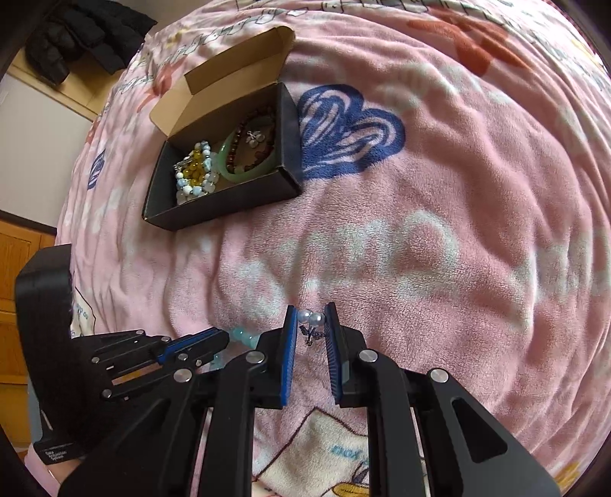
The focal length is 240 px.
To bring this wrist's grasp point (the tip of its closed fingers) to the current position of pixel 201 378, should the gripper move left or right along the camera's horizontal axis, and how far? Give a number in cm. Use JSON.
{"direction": "left", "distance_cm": 3.9}

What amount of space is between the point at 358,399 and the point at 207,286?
0.161m

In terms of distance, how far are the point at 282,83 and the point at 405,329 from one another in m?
0.211

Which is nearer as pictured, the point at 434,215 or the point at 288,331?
the point at 288,331

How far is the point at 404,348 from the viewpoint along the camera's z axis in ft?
0.420

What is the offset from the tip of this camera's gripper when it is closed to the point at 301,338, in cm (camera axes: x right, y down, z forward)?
(-0.6, 2.4, 2.7)

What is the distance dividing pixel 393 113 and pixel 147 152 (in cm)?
32.1

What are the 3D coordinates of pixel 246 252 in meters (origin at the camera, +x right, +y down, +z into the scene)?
(-0.047, 0.000, 0.179)

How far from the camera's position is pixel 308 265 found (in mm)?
160

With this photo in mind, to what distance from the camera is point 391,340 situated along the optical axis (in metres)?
0.133

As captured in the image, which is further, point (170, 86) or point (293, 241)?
point (170, 86)

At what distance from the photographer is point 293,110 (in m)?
0.182

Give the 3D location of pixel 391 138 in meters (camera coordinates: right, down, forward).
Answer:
(0.065, -0.088, 0.157)

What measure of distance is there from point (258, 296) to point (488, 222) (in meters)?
0.173

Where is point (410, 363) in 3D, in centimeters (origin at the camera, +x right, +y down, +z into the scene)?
(6.4, 6.9, 12.5)

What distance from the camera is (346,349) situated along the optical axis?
0.274ft

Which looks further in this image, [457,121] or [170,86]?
[170,86]

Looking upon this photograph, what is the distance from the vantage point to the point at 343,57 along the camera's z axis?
0.172 m

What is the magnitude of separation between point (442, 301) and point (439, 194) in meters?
0.070

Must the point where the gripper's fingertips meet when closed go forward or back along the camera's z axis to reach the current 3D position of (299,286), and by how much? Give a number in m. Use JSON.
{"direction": "forward", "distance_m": 0.032}

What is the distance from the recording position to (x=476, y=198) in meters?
0.125

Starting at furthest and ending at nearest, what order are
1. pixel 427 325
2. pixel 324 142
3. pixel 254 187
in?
pixel 324 142 > pixel 254 187 > pixel 427 325

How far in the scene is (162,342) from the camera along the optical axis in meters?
0.145

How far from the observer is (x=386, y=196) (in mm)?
149

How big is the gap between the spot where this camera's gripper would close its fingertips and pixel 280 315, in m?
0.040

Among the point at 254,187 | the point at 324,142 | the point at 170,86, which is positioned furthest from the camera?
the point at 170,86

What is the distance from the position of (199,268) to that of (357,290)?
0.136 m
